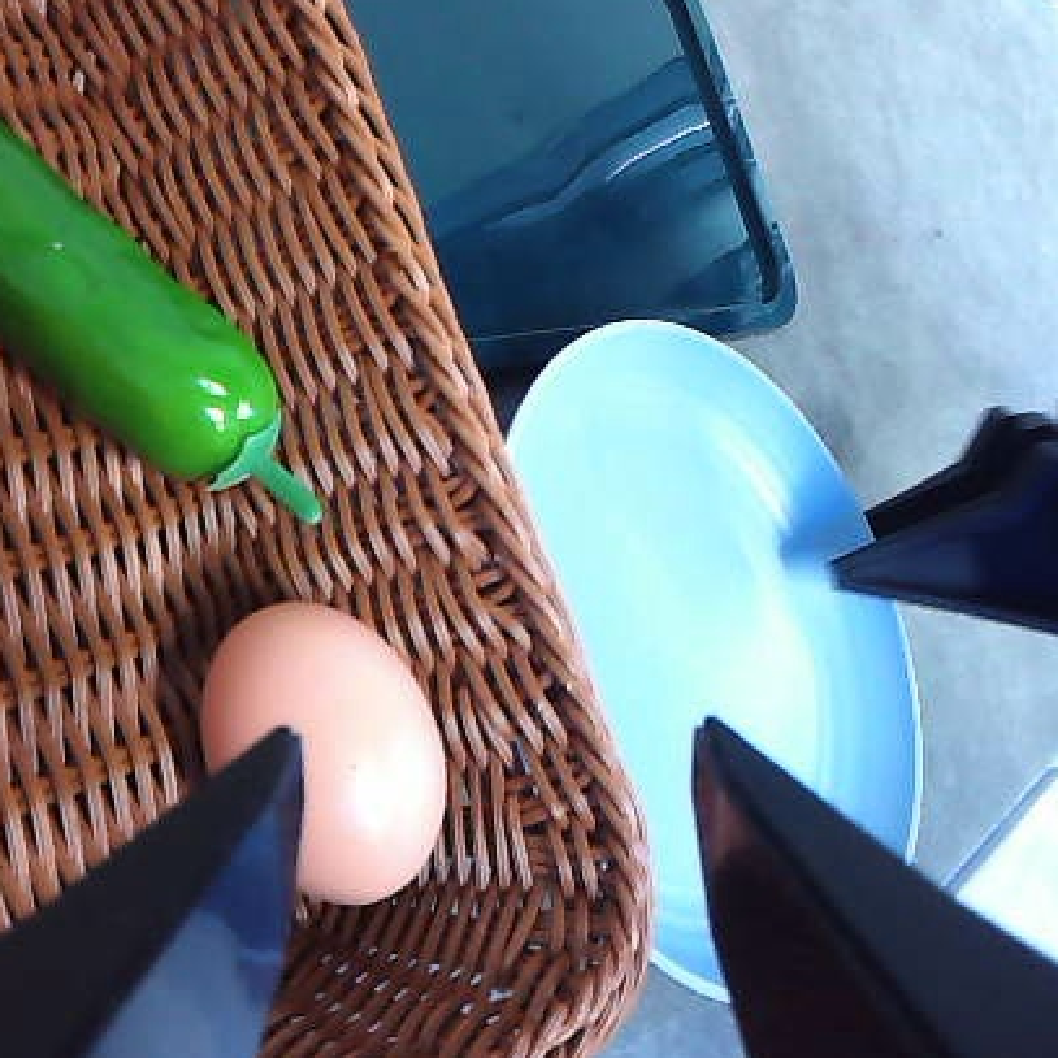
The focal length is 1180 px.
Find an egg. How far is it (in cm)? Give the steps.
Pixel: (305, 666)
Edge pixels: (238, 624), (420, 864)
Span in pixels = √((420 - 238)² + (864 - 624)²) = 301 px
Actual span ≈ 5.8 cm
Depth = focal length × actual span / span in pixels = 1180 × 5.8 / 301 = 22.7 cm
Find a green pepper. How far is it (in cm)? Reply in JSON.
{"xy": [55, 282], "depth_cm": 22.4}
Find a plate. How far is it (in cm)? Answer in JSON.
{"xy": [692, 503], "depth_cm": 40.7}
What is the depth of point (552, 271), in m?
0.387
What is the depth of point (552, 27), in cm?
42.9
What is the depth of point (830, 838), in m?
0.098
